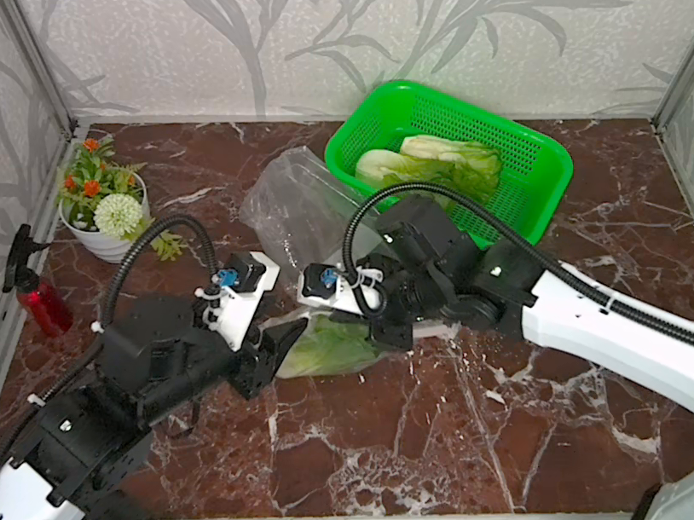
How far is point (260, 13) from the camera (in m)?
1.087
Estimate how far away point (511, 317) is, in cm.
54.6
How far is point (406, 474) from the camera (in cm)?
82.2
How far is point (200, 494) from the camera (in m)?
0.810
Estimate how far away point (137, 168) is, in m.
0.981
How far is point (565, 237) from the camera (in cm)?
106.6
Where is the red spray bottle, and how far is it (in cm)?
(52, 315), 91.6 cm
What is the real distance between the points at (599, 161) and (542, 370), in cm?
44.3
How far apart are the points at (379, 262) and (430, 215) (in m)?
0.132
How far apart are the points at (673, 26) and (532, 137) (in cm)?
33.2
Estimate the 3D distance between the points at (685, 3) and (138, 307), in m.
1.027
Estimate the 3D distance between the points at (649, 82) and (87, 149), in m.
1.021
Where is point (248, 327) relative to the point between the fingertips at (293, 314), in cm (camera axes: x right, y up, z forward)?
-3.7, 0.8, -9.8
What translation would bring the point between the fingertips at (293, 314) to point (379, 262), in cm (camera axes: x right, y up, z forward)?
9.7, 5.9, -0.2
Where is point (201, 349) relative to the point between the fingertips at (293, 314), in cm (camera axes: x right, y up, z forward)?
-8.1, -1.1, -10.6
